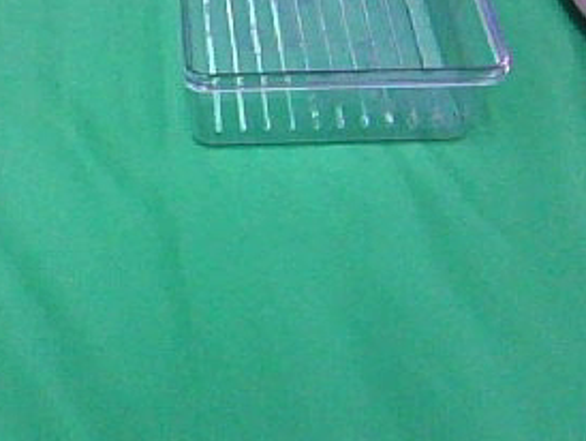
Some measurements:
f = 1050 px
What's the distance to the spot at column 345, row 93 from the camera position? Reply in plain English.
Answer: That's 457 mm.
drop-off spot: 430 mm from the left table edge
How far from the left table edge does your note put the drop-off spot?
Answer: 430 mm
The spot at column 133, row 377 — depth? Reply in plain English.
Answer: The spot at column 133, row 377 sits about 392 mm away.
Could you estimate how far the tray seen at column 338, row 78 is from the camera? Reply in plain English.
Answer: The camera is 431 mm from the tray seen at column 338, row 78.
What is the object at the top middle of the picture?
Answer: It's a clear plastic container with ridges along its bottom.
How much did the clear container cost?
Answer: I can't tell its price from a photo.
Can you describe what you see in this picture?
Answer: A clear plastic container with a ridged bottom sits on a slightly wrinkled green cloth, partly cut off by the top of the picture, with a bit of something dark in the top right corner.
